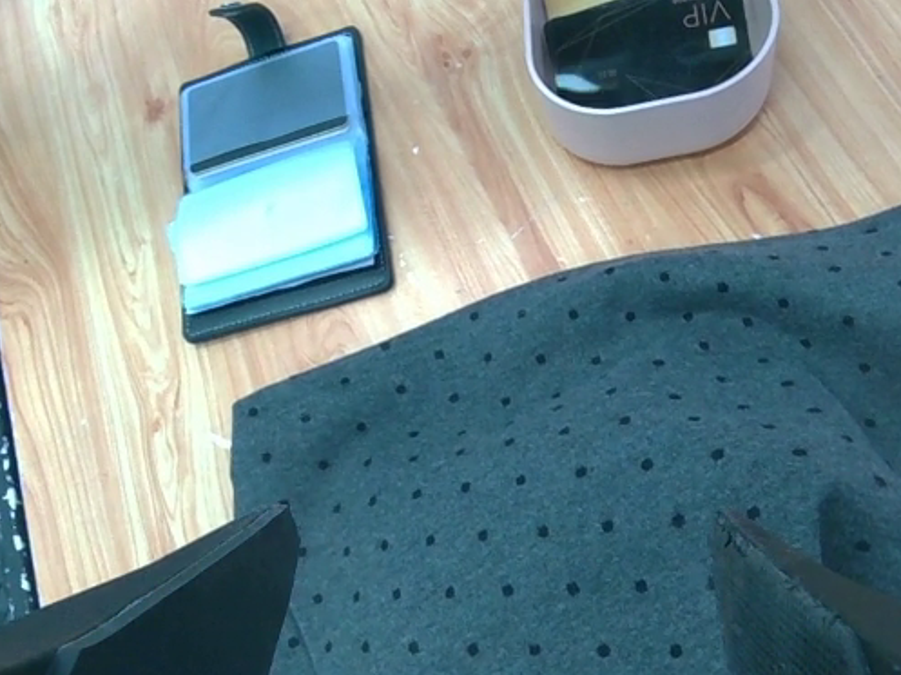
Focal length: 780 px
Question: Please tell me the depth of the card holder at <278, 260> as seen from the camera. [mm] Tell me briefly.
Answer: Approximately 357 millimeters.

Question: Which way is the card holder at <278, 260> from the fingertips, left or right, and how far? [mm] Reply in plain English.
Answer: Roughly 107 millimeters to the left for the card holder at <278, 260>.

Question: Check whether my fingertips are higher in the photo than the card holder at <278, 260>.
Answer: No.

